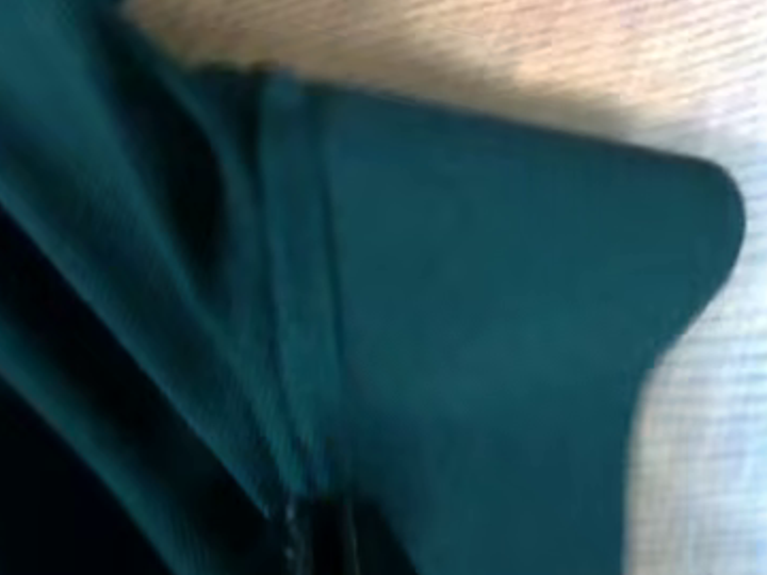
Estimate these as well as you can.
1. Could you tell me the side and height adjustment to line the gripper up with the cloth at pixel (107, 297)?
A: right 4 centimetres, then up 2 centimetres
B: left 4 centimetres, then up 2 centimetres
B: left 4 centimetres, then up 2 centimetres
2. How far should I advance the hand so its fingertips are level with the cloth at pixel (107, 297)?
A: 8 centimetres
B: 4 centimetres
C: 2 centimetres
B: 4 centimetres
